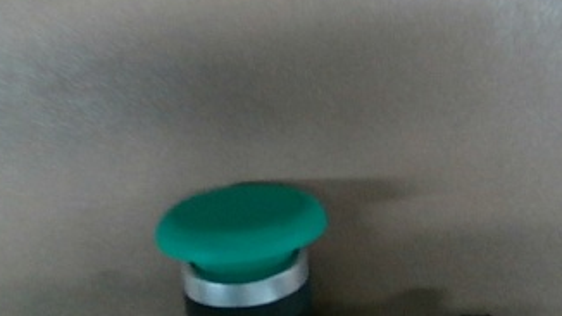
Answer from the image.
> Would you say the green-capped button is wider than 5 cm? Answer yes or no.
no
